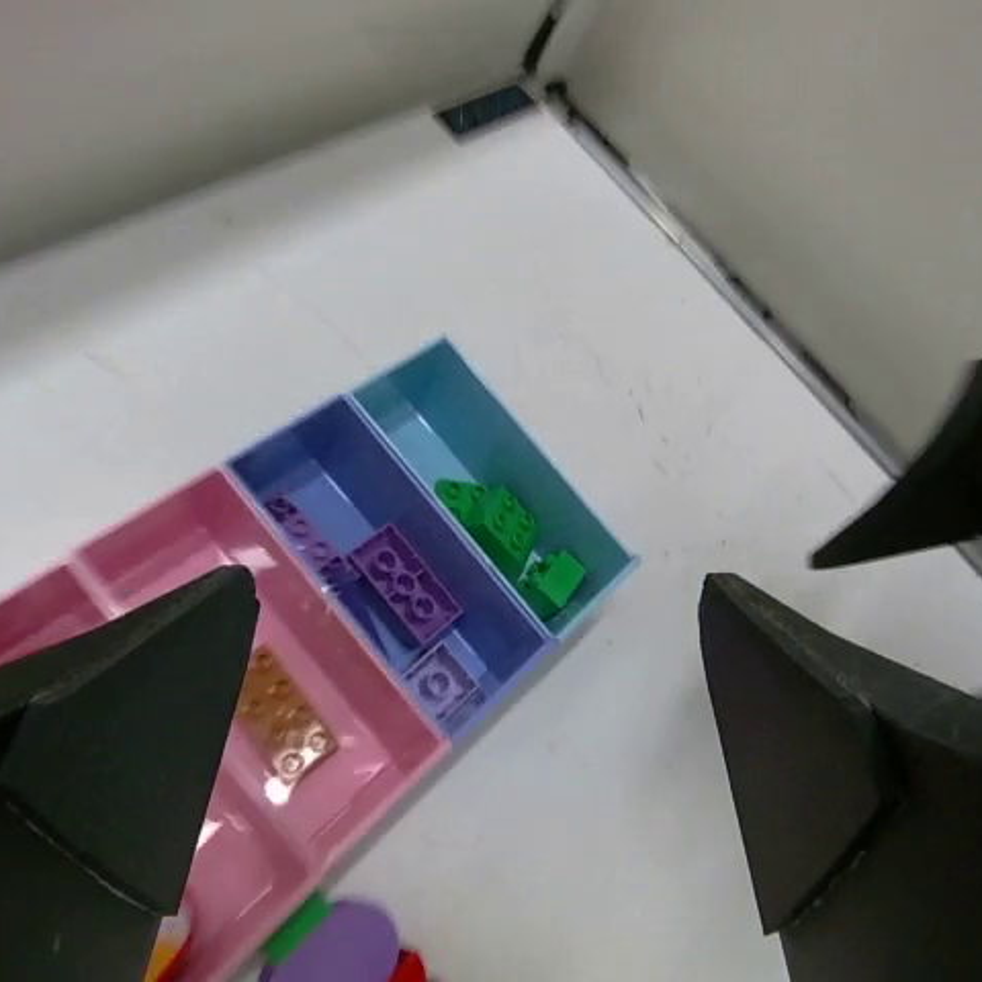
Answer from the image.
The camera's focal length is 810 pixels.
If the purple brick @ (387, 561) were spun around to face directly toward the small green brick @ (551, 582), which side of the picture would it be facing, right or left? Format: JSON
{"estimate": "right"}
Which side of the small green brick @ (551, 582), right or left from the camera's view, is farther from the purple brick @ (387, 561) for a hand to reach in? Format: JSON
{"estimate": "right"}
